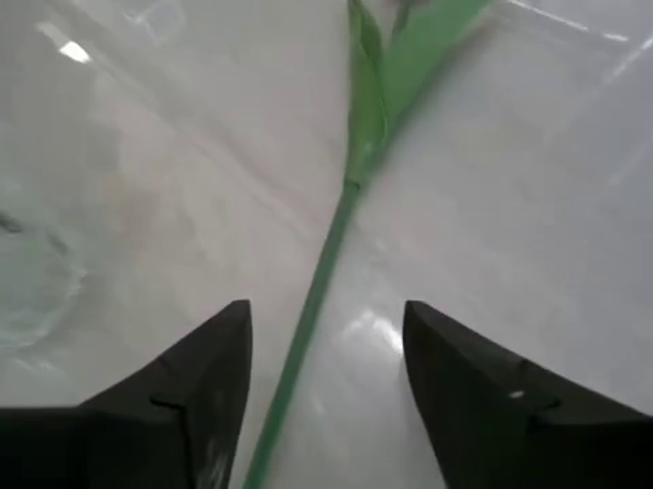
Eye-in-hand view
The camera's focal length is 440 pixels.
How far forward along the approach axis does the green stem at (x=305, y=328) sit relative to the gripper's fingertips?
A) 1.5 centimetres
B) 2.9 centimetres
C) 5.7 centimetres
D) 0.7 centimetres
B
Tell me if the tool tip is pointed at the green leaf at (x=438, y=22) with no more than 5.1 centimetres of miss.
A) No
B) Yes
A
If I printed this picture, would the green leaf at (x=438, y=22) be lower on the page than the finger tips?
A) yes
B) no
B
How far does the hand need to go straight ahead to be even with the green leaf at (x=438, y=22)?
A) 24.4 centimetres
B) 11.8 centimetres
B
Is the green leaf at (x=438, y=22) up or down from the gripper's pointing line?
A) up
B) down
A
